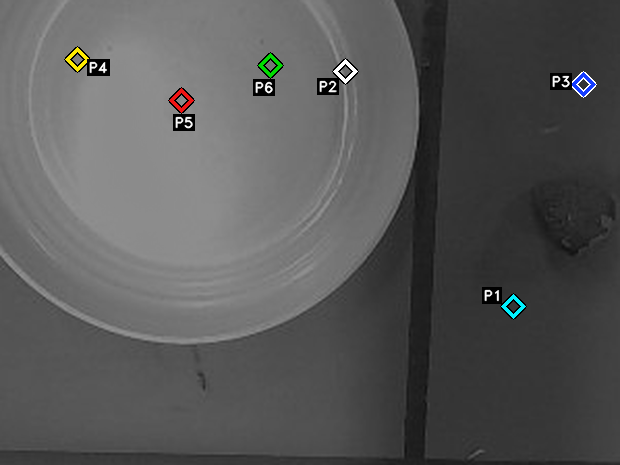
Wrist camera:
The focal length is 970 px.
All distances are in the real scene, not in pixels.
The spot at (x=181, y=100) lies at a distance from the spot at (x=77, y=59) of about 4.8 centimetres.
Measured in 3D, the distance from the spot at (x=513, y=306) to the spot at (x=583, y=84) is 10.3 centimetres.
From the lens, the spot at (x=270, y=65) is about 41.5 centimetres away.
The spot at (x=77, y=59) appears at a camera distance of 41.2 centimetres.
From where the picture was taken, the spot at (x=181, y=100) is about 41.8 centimetres away.
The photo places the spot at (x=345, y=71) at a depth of 41.2 centimetres.
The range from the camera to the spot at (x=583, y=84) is 42.4 centimetres.
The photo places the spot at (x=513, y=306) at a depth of 45.1 centimetres.
